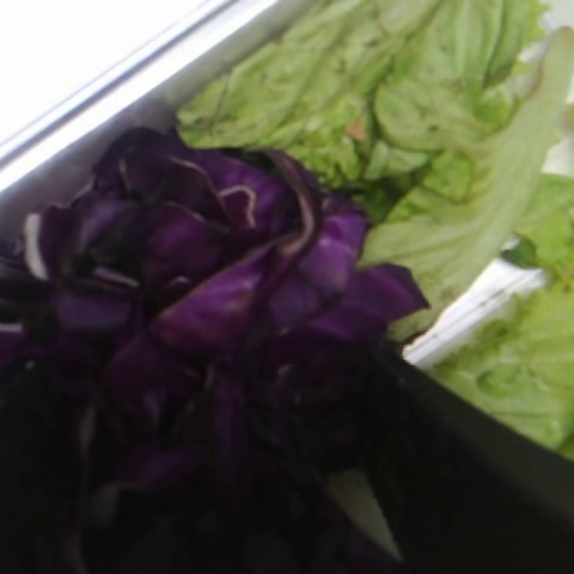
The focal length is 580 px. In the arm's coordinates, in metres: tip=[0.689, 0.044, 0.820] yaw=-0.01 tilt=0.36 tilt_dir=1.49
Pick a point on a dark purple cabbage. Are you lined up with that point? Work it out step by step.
Dark purple cabbage: pixel (202, 274)
Spot straight below the gripper: (208, 390)
Offset right in the image ≈ -0.001 m
Offset up in the image ≈ 0.025 m
Image right, in the arm's axes = (cos(yaw), sin(yaw)) = (cos(-0.01), sin(-0.01)) = (1.000, -0.010)
Image up, in the arm's axes = (-sin(yaw), cos(yaw)) = (0.010, 1.000)
Move = offset right × image right + offset up × image up = -0.001 × (1.000, -0.010) + 0.025 × (0.010, 1.000) = (-0.001, 0.025) m
Goal = tip + move = (0.689, 0.044) + (-0.001, 0.025) = (0.688, 0.069) m
Distance to move = √((-0.001)² + 0.025²) = 0.025 m
Lined up (within 0.02 m)? 0.025 ≥ 0.02, so no
